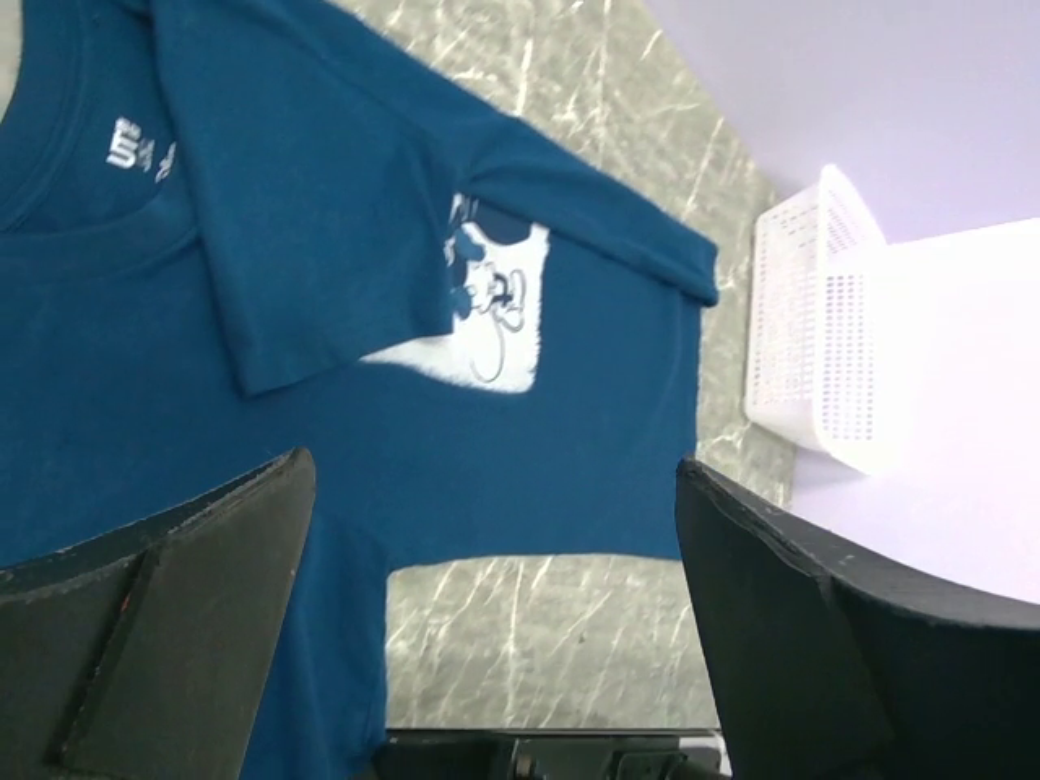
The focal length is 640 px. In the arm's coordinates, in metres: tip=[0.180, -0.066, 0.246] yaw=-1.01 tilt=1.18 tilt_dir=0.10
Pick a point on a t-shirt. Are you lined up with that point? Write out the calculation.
T-shirt: at (280, 242)
Where the gripper would land if lowered vertically: (155, 458)
Error right in the image ≈ 0.054 m
Error up in the image ≈ 0.121 m
Image right, in the arm's axes = (cos(yaw), sin(yaw)) = (cos(-1.01), sin(-1.01)) = (0.532, -0.847)
Image up, in the arm's axes = (-sin(yaw), cos(yaw)) = (0.847, 0.532)
Move = error right · image right + error up · image up = 0.054 · (0.532, -0.847) + 0.121 · (0.847, 0.532) = (0.131, 0.019) m
Target = tip + move = (0.180, -0.066) + (0.131, 0.019) = (0.311, -0.047) m
Distance to move = √(0.131² + 0.019²) = 0.132 m
Lined up (within 0.02 m)? 0.132 ≥ 0.02, so no
